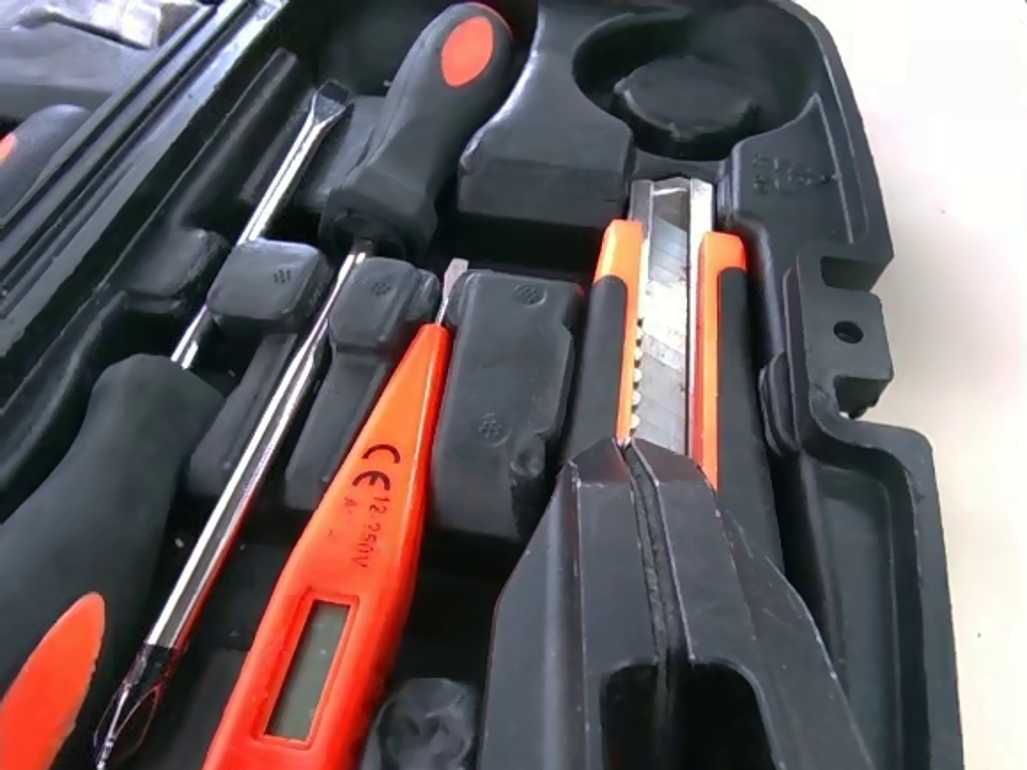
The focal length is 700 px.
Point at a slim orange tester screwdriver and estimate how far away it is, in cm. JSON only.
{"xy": [280, 762], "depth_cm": 8.0}
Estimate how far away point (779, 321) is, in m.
0.118
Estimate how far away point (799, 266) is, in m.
0.121
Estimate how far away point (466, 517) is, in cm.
10.2
